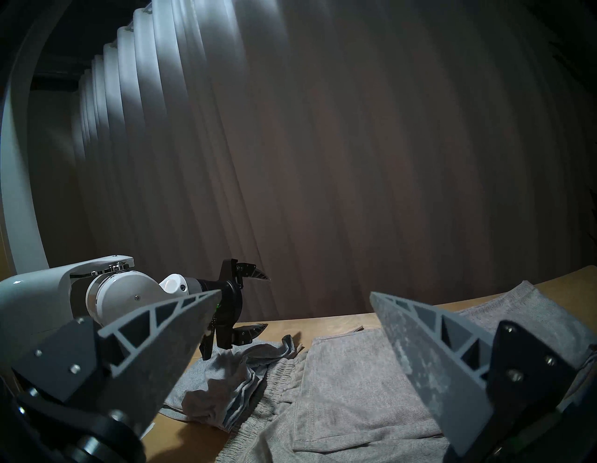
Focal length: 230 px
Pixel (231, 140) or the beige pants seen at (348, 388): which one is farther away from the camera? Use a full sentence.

Of pixel (231, 140) and the beige pants seen at (348, 388), the one farther from the camera is pixel (231, 140).

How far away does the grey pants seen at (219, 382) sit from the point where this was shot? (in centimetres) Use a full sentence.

Relative to the camera, the grey pants seen at (219, 382) sits at a depth of 32.7 cm.

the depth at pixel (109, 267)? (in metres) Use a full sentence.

Along the camera's viewing axis, pixel (109, 267) is 0.226 m out.

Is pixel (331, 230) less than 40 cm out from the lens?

Nope

